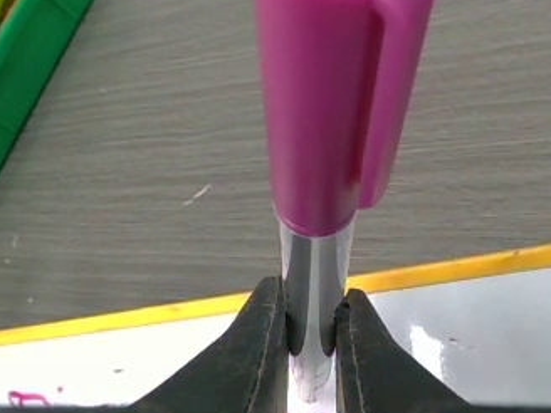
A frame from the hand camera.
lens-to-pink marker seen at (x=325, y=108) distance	0.063 m
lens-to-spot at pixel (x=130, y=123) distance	0.531 m
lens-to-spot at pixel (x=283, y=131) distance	0.068 m
